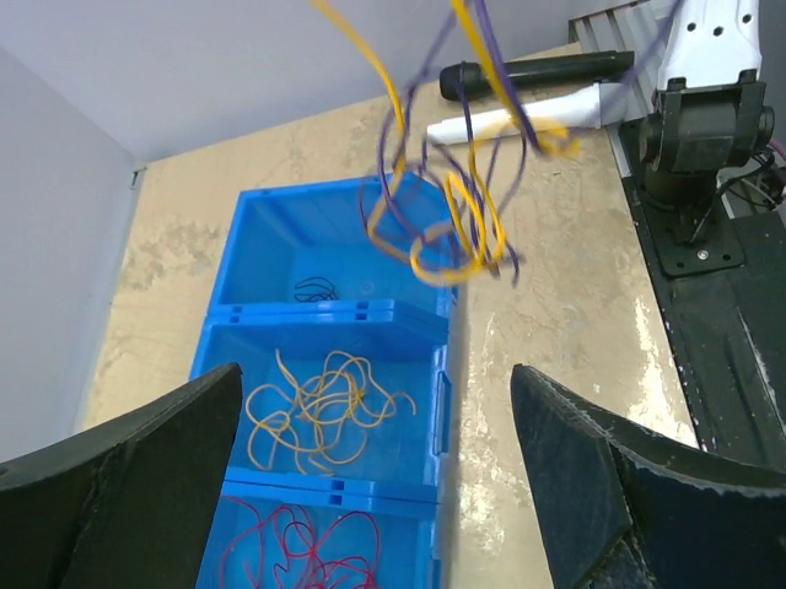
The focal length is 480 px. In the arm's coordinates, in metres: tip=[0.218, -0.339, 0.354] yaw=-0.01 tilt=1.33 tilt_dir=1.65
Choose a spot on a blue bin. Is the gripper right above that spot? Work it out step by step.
Blue bin: at (397, 567)
Spot straight below the gripper: (511, 485)
Gap right in the image ≈ -0.109 m
Gap up in the image ≈ -0.067 m
Image right, in the arm's axes = (cos(yaw), sin(yaw)) = (cos(-0.01), sin(-0.01)) = (1.000, -0.010)
Image up, in the arm's axes = (-sin(yaw), cos(yaw)) = (0.010, 1.000)
Move = gap right × image right + gap up × image up = -0.109 × (1.000, -0.010) + (-0.067) × (0.010, 1.000) = (-0.110, -0.066) m
New position = tip + move = (0.218, -0.339) + (-0.110, -0.066) = (0.108, -0.405) m
Distance to move = √((-0.110)² + (-0.066)²) = 0.128 m
Lined up (within 0.02 m)? 0.128 ≥ 0.02, so no
